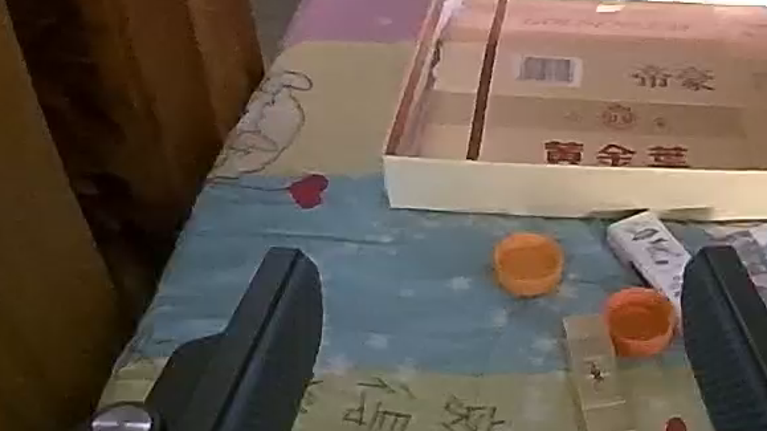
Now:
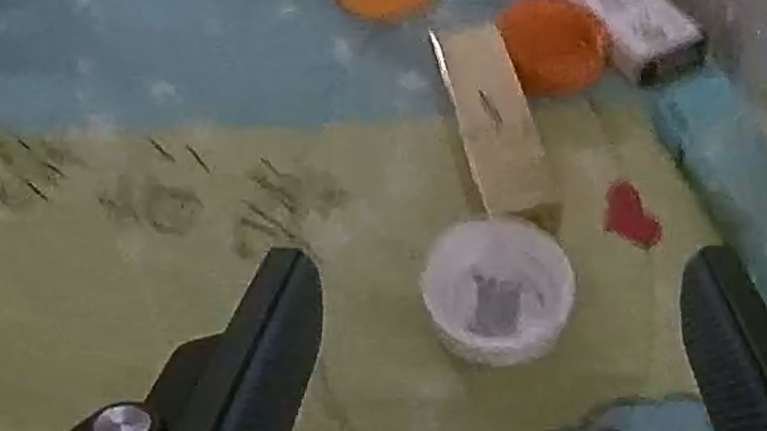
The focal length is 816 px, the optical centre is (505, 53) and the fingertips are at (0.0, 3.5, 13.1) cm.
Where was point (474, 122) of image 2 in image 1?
[584, 378]
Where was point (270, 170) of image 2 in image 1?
[456, 403]
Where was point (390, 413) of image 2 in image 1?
out of view
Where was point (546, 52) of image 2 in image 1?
[634, 329]
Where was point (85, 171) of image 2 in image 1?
[331, 396]
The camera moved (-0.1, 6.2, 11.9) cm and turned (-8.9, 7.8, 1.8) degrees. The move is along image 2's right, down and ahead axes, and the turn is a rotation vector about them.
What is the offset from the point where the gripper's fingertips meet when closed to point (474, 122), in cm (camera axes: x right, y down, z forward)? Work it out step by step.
In image 1: (584, 378)
Lens distortion: too large to triangulate
Estimated depth ≈ 20.7 cm
Right of the camera = (x − centre x) × depth / focal length = (474 − 505) × 20.7 / 816 = -0.8 cm
Down from the camera = (y − centre y) × depth / focal length = (122 − 53) × 20.7 / 816 = 1.8 cm
Offset = (right, down, depth) − fingertips = (-0.8, 1.8, 20.7) − (0.0, 3.5, 13.1) = (-0.8, -1.7, 7.6) cm
Would the fingertips close on that exact spot? no
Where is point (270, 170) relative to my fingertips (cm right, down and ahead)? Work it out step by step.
In image 1: (456, 403)
Lens distortion: too large to triangulate
Estimated depth ≈ 19.3 cm
Right of the camera ≈ -5.8 cm
Down from the camera ≈ 2.9 cm
Offset = (right, down, depth) − fingertips = (-5.8, 2.9, 19.3) − (0.0, 3.5, 13.1) = (-5.8, -0.6, 6.2) cm
Would the fingertips close on that exact spot? no
